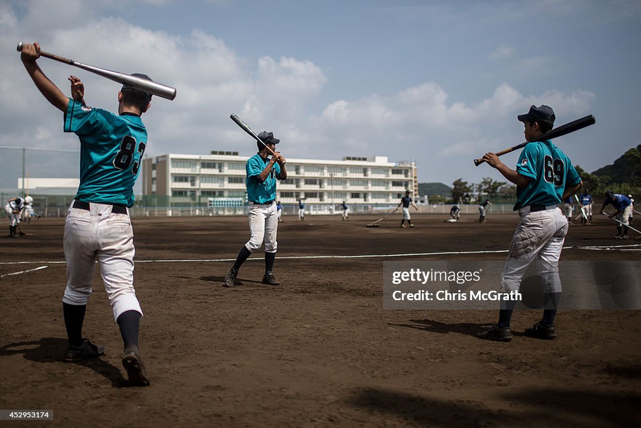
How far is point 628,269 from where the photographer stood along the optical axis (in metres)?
8.91

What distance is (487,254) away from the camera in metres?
12.6

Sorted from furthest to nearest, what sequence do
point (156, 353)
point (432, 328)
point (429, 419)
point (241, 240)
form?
point (241, 240)
point (432, 328)
point (156, 353)
point (429, 419)

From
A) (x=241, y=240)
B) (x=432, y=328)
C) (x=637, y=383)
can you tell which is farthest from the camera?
(x=241, y=240)

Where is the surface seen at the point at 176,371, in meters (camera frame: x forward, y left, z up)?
(3.82, 1.08, -1.18)

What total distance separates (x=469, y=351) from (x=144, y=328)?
3.13 m

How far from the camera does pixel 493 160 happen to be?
473 cm

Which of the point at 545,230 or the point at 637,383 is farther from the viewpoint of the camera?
the point at 545,230

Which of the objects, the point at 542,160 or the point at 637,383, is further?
the point at 542,160

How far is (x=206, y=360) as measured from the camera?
13.5 ft

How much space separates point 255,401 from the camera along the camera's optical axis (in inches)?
128

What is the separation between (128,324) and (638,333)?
4656 millimetres

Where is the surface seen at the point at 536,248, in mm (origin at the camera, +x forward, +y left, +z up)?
(4699, -1989, -318)

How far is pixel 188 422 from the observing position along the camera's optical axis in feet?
9.60

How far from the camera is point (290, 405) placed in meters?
3.19

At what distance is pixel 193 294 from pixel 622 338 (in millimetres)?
5118

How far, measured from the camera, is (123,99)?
13.3 feet

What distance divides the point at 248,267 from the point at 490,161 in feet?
22.1

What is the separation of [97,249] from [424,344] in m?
2.85

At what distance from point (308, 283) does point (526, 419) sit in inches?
213

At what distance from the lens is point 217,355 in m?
4.24

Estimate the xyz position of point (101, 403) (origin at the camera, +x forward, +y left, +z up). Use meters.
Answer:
(3.20, 1.37, -1.19)

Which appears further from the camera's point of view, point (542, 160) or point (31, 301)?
point (31, 301)
